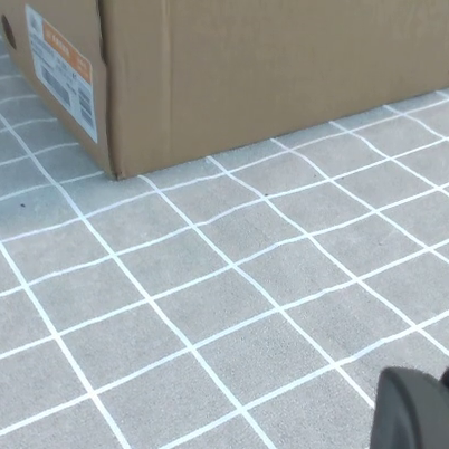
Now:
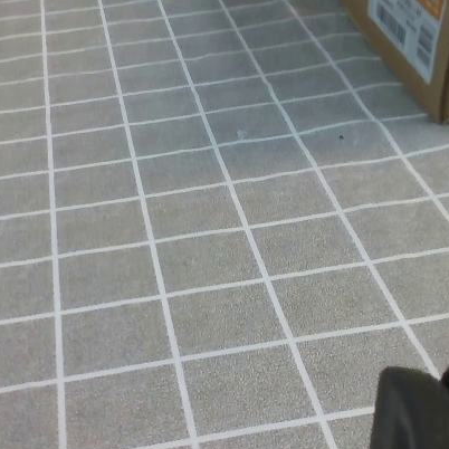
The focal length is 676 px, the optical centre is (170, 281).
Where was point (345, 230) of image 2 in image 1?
[31, 305]
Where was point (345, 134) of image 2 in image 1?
[26, 201]
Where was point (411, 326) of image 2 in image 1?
[99, 396]
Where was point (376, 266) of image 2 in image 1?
[64, 338]
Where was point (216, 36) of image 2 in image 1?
out of view
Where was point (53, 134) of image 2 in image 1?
out of view
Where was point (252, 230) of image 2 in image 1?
out of view
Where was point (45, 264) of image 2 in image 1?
out of view
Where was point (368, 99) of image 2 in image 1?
[47, 163]
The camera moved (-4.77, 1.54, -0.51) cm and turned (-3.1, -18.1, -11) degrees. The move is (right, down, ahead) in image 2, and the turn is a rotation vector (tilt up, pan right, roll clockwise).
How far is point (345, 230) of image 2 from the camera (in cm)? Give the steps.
In image 1: (31, 305)
Lens distortion: small
Without the rotation = (31, 305) rotated by (3.1, 18.1, 11) degrees = (247, 262)
Parallax in x = 247 - 345 = -98 px
Pixels from centre = 247 - 170 = 77 px
Depth = (focal length * move right - pixels from centre * move ahead) / parallax = (676 * (-4.77) - 77 * (-0.51)) / (-98) = (-3224.52 - (-39.27)) / (-98) = -3185.25 / (-98) = 32.5 cm
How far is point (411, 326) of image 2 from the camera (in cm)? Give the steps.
In image 1: (99, 396)
Lens distortion: small
Without the rotation = (99, 396) rotated by (3.1, 18.1, 11) degrees = (296, 365)
Parallax in x = 296 - 411 = -115 px
Pixels from centre = 296 - 170 = 126 px
Depth = (focal length * move right - pixels from centre * move ahead) / parallax = (676 * (-4.77) - 126 * (-0.51)) / (-115) = (-3224.52 - (-64.26)) / (-115) = -3160.26 / (-115) = 27.5 cm
